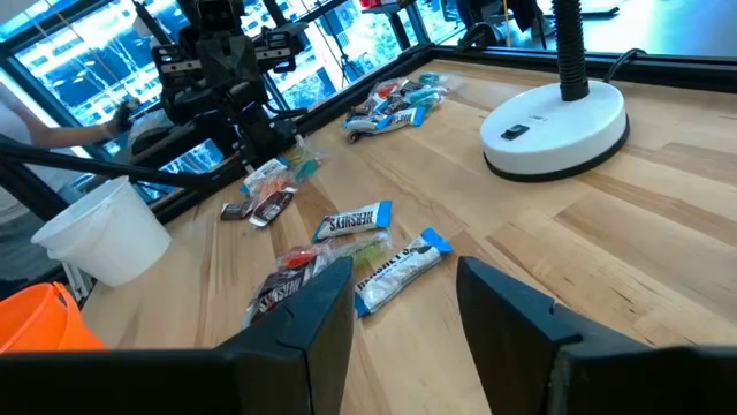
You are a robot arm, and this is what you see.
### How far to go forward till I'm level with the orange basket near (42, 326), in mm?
Approximately 130mm.

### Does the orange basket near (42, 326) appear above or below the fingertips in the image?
In the image, the orange basket near (42, 326) is below the fingertips.

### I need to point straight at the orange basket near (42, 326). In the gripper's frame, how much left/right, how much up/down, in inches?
Go 10.2in to the left and 4.9in down.

